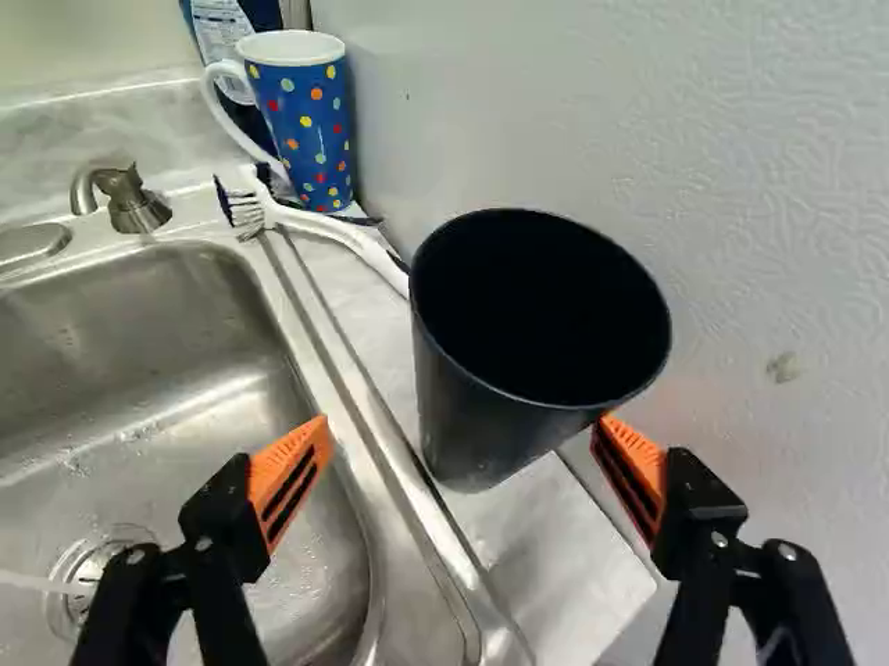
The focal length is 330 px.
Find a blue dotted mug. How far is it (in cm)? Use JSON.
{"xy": [307, 132], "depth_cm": 30.0}
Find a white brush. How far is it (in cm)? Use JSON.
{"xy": [332, 229], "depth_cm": 33.2}
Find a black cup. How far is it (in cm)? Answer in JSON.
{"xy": [481, 425], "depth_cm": 10.8}
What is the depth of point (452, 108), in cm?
21.1
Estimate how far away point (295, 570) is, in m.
0.355
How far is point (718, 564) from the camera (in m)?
0.095
